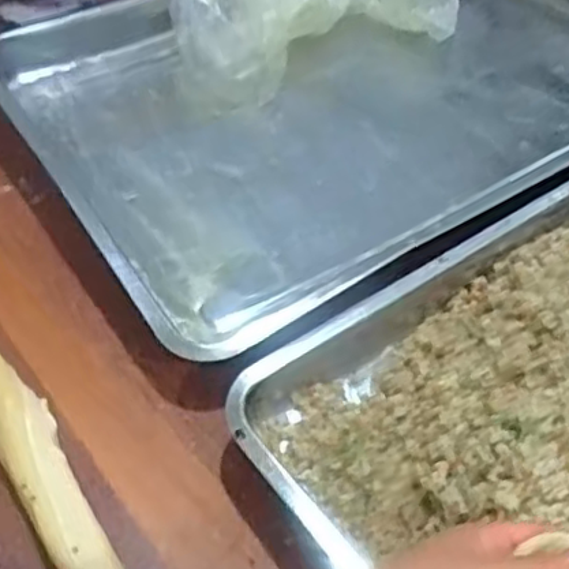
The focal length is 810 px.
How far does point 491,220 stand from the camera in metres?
0.60

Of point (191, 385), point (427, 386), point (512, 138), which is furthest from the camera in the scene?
point (512, 138)

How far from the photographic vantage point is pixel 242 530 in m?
0.49

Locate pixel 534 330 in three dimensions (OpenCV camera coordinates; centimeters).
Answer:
(16.9, 3.2, 54.2)

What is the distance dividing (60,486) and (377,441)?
0.20m

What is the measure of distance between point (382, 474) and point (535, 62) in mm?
509

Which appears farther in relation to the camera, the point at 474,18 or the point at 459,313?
the point at 474,18

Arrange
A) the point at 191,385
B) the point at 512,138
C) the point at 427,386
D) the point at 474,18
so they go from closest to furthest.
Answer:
the point at 427,386
the point at 191,385
the point at 512,138
the point at 474,18

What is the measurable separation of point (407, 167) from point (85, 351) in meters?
0.33

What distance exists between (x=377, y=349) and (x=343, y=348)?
30 millimetres

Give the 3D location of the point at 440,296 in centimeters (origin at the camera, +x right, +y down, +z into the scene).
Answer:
(11.5, 1.0, 59.8)

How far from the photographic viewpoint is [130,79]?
0.77 meters

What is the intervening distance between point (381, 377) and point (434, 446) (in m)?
0.08

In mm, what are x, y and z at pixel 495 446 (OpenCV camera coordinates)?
(126, 97, 474)

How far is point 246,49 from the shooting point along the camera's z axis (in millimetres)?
764

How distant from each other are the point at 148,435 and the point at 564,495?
0.27m

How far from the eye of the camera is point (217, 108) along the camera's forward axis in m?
0.76

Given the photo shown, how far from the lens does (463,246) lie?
1.940 ft

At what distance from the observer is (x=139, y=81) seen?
30.18 inches

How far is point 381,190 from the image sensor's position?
2.326 ft

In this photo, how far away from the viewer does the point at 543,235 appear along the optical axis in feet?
2.04

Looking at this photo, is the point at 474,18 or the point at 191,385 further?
the point at 474,18

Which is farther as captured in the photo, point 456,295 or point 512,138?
point 512,138
